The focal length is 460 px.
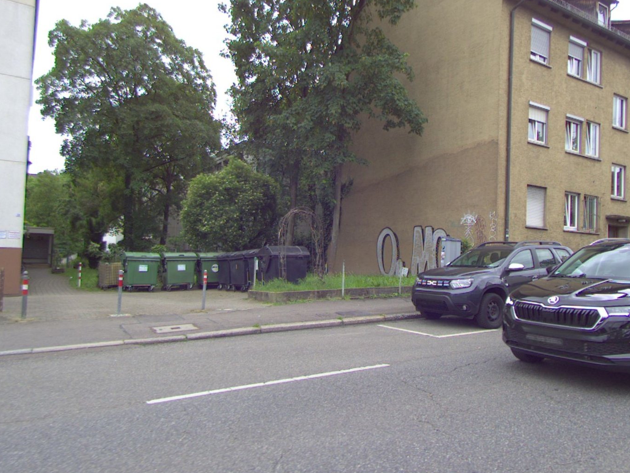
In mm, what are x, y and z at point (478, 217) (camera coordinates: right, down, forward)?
(5619, -628, 15769)

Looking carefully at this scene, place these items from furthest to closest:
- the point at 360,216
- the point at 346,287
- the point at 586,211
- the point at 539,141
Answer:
the point at 360,216 → the point at 586,211 → the point at 539,141 → the point at 346,287

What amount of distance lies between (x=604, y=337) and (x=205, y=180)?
64.3ft

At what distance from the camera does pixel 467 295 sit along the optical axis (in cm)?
870

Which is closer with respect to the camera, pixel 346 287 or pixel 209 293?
pixel 346 287

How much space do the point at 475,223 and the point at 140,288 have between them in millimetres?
12319

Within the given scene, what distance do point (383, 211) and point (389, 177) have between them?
1473 mm

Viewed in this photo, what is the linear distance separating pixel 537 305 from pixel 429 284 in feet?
11.5

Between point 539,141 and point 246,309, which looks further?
point 539,141

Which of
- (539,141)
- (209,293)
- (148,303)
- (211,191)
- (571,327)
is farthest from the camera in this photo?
(211,191)

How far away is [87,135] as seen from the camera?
88.7 ft

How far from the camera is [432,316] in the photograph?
10047mm

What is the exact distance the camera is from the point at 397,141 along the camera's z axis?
19.5 meters

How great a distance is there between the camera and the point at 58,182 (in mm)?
72489

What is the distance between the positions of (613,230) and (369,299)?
1419 cm

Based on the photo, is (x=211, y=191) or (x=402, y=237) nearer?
(x=402, y=237)

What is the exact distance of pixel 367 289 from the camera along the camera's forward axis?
12.7 meters

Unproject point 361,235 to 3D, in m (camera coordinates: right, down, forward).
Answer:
(2.18, -0.06, 21.32)

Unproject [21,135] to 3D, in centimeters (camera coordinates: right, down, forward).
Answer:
(-976, -323, 1487)

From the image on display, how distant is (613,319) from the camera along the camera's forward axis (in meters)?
5.05

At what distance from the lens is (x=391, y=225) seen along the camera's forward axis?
64.2ft

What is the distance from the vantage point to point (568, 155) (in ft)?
57.9

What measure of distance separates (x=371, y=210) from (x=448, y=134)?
5.07m
